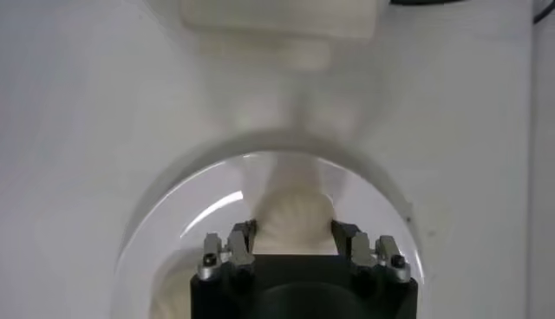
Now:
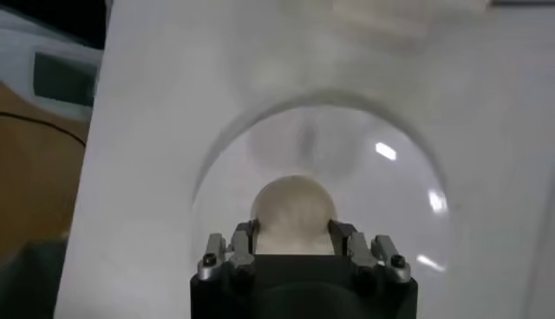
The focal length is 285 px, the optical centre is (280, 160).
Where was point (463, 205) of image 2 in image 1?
[422, 238]
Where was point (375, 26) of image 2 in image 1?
[291, 60]
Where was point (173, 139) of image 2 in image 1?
[81, 222]
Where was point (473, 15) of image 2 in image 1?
[394, 32]
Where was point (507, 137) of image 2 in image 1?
[456, 155]
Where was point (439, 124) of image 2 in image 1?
[379, 154]
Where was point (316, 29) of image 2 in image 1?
[226, 73]
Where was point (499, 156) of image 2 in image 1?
[450, 177]
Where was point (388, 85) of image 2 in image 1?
[316, 121]
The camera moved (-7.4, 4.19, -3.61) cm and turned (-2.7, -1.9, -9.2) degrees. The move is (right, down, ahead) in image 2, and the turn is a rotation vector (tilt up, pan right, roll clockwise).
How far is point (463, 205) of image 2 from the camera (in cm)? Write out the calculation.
Same point in image 1: (422, 238)
Lens distortion: small
With the camera's turn undone = (422, 238) rotated by (2.7, 1.9, 9.2) degrees = (419, 247)
Parallax in x = 419 - 463 = -44 px
Pixels from centre = 419 - 280 = 139 px
Depth = (focal length · move right - pixels from centre · move ahead) / parallax = (285 · (-7.4) - 139 · (-3.61)) / (-44) = (-2109 - (-501.79)) / (-44) = -1607.21 / (-44) = 36.5 cm
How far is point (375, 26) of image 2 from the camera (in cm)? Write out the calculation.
Same point in image 1: (291, 60)
Lens distortion: small
With the camera's turn undone = (291, 60) rotated by (2.7, 1.9, 9.2) degrees = (318, 48)
Parallax in x = 318 - 375 = -57 px
Pixels from centre = 318 - 280 = 38 px
Depth = (focal length · move right - pixels from centre · move ahead) / parallax = (285 · (-7.4) - 38 · (-3.61)) / (-57) = (-2109 - (-137.18)) / (-57) = -1971.82 / (-57) = 34.6 cm
